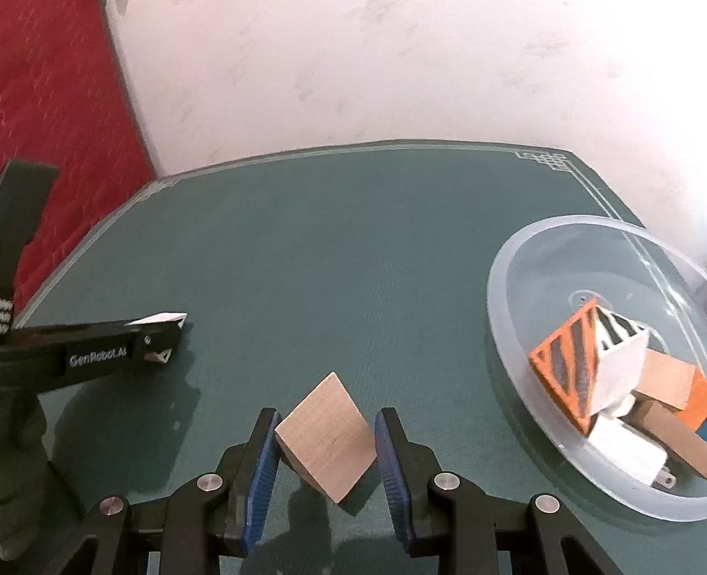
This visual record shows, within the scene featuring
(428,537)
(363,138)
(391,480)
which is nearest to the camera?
(428,537)

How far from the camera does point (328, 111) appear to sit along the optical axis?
1.658ft

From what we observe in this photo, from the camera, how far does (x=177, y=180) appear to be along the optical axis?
53.3cm

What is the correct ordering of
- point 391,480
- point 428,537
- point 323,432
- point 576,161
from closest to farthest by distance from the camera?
point 428,537, point 391,480, point 323,432, point 576,161

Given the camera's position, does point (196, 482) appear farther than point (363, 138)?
No

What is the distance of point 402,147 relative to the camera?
18.17 inches

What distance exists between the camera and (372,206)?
32.8 cm

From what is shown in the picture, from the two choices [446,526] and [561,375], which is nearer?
[446,526]

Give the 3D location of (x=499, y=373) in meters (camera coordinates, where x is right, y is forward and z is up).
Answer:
(0.080, 0.168, -0.044)

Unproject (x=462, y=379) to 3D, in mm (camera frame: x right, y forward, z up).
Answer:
(58, 169, -47)

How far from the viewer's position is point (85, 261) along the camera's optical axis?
367 millimetres

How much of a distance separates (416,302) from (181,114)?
0.607 meters

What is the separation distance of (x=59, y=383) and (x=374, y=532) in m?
0.139

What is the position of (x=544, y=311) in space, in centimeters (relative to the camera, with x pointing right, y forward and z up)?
(12.2, 19.3, -1.2)

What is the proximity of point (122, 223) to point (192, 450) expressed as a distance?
440 millimetres

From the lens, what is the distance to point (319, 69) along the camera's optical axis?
0.462 meters

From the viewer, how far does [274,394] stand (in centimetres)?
17.6

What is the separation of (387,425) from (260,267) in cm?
20.3

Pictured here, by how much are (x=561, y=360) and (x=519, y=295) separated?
8.5cm

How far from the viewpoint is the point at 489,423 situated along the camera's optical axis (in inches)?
5.77

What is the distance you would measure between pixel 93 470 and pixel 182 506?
0.158 meters

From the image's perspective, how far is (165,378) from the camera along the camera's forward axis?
19.3 cm

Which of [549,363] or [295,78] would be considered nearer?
[549,363]
